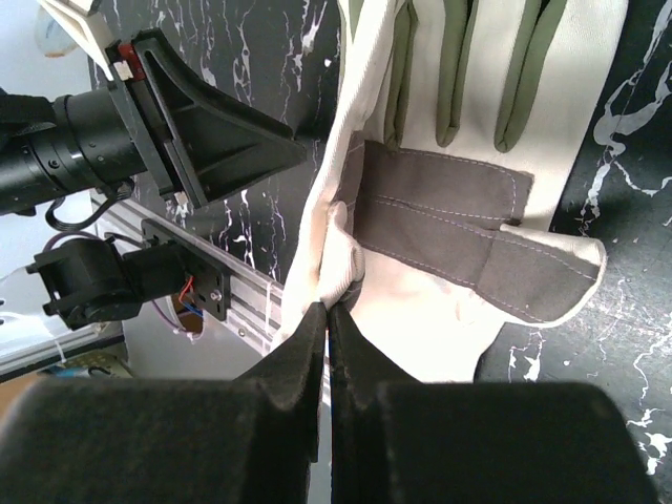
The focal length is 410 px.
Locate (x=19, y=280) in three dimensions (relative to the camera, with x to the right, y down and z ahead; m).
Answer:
(-0.304, 0.023, 0.389)

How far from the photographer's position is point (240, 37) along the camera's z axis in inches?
13.78

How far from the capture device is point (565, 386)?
3.4 cm

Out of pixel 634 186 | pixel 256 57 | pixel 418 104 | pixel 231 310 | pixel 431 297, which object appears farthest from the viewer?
pixel 231 310

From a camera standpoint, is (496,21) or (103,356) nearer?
(496,21)

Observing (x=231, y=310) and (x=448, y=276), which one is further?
(x=231, y=310)

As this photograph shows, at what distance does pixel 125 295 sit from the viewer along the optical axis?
0.431 meters

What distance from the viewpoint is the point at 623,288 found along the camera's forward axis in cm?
20.2

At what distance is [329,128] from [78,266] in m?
0.292

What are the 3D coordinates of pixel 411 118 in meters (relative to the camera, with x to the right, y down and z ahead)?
(0.045, -0.084, 0.251)

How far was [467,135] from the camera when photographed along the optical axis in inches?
9.12

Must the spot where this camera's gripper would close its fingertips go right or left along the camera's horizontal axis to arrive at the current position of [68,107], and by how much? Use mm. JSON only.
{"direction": "left", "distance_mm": 161}

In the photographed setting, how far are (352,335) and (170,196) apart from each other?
7.95 inches

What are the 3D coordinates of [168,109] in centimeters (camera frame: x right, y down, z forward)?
(-9.7, -8.5, 23.6)

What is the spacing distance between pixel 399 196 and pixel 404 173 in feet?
0.049

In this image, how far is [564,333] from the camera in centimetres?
22.7

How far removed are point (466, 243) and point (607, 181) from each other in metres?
0.076

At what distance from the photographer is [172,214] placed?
1.699ft

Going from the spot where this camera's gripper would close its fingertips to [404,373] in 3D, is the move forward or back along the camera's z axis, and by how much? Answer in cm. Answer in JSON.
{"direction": "back", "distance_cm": 6.7}

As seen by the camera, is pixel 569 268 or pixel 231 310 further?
pixel 231 310

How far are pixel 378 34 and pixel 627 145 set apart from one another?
0.125 meters

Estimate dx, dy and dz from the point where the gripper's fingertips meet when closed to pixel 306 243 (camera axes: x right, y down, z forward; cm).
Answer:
(-1.0, -2.5, 1.5)

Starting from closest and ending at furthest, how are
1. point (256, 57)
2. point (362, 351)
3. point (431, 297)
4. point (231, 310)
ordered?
point (362, 351)
point (431, 297)
point (256, 57)
point (231, 310)

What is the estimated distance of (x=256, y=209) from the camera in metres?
0.393

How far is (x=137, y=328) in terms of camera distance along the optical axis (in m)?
0.707

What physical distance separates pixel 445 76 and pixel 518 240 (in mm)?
99

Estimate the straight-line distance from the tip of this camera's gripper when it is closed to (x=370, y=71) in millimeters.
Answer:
103
